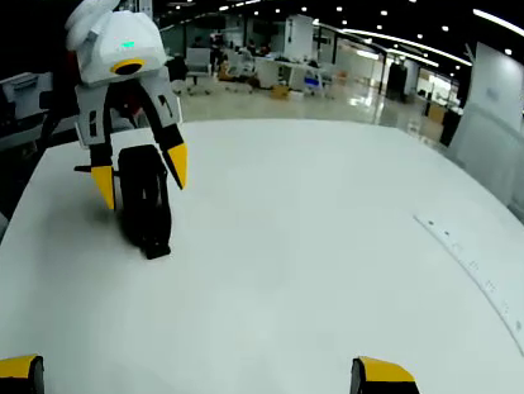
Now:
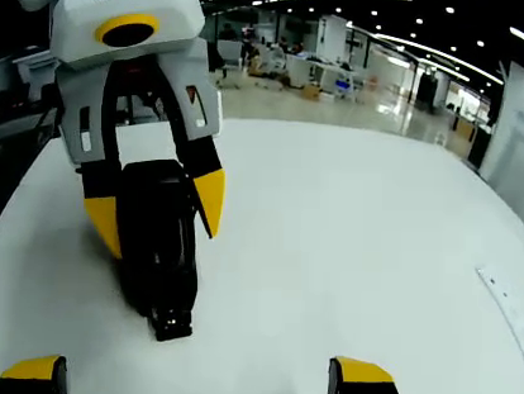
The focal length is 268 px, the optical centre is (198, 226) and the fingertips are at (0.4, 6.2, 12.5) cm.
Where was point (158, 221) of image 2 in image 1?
[143, 172]
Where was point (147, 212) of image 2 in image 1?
[138, 171]
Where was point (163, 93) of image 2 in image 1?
[144, 101]
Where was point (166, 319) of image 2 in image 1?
[152, 243]
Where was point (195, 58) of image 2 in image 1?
[163, 78]
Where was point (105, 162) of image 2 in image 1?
[105, 145]
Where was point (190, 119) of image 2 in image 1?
[162, 115]
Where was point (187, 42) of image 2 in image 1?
[158, 70]
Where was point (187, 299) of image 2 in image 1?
[166, 230]
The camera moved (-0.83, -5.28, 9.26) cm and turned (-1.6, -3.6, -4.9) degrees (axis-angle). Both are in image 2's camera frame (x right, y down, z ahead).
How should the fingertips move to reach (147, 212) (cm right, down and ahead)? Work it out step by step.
Match in image 1: (138, 171)
Lens distortion: small
Corrected for the turn = (138, 171) rotated by (1.6, 3.6, 4.9) degrees = (160, 160)
Shift in y = 160 − 212 = -52 px
Pixels from centre = 160 − 226 = -66 px
Depth = (focal length × move down − pixels from centre × move ahead) / shift = (268 × (-5.28) − (-66) × 9.26) / (-52) = (-1415.04 − (-611.16)) / (-52) = -803.88 / (-52) = 15.5 cm
Right of the camera = (x − centre x) × depth / focal length = (147 − 198) × 15.5 / 268 = -2.9 cm
Down from the camera = (y − centre y) × depth / focal length = (212 − 226) × 15.5 / 268 = -0.8 cm
Offset = (right, down, depth) − fingertips = (-2.9, -0.8, 15.5) − (0.4, 6.2, 12.5) = (-3.3, -7.0, 3.0) cm
Is that point where the fingertips would close? no
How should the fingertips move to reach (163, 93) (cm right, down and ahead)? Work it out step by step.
Match in image 1: (144, 101)
Lens distortion: too large to triangulate
Depth by eye ≈ 15.5 cm
Right of the camera ≈ -2.2 cm
Down from the camera ≈ -8.5 cm
Offset = (right, down, depth) − fingertips = (-2.2, -8.5, 15.5) − (0.4, 6.2, 12.5) = (-2.6, -14.7, 3.0) cm
Is that point where the fingertips would close? no
